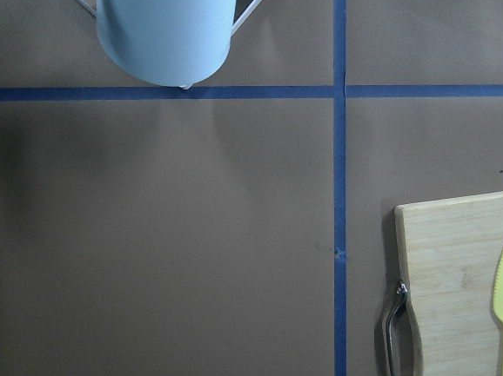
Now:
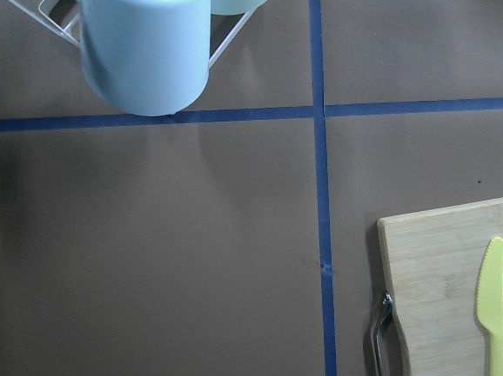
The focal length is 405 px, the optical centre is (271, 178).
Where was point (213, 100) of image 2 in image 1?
[229, 75]
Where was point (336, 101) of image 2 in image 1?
[357, 81]
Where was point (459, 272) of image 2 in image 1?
[478, 263]
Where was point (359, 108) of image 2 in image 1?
[381, 89]
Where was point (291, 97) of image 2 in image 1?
[310, 76]
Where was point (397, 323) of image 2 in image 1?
[411, 313]
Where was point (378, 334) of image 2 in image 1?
[391, 324]
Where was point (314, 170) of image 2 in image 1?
[332, 153]
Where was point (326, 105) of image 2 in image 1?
[347, 85]
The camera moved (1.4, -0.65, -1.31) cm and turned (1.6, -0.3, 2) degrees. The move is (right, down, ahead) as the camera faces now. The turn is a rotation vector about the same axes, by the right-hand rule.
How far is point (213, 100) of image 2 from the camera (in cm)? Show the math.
Same point in image 1: (229, 75)
Lens distortion: small
Without the rotation = (229, 75) rotated by (-1.6, 0.3, -2) degrees = (228, 88)
Shift in x = 228 − 213 = 15 px
Pixels from centre = 228 − 271 = -43 px
Depth = (focal length × move right − pixels from centre × move ahead) / shift = (405 × 1.4 − (-43) × (-1.31)) / 15 = (567 − 56.33) / 15 = 510.67 / 15 = 34.0 cm
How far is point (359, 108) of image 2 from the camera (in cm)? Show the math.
Same point in image 1: (381, 89)
Lens distortion: small
Without the rotation = (381, 89) rotated by (-1.6, 0.3, -2) degrees = (380, 97)
Shift in x = 380 − 359 = 21 px
Pixels from centre = 380 − 271 = 109 px
Depth = (focal length × move right − pixels from centre × move ahead) / shift = (405 × 1.4 − 109 × (-1.31)) / 21 = (567 − (-142.79)) / 21 = 709.79 / 21 = 33.8 cm
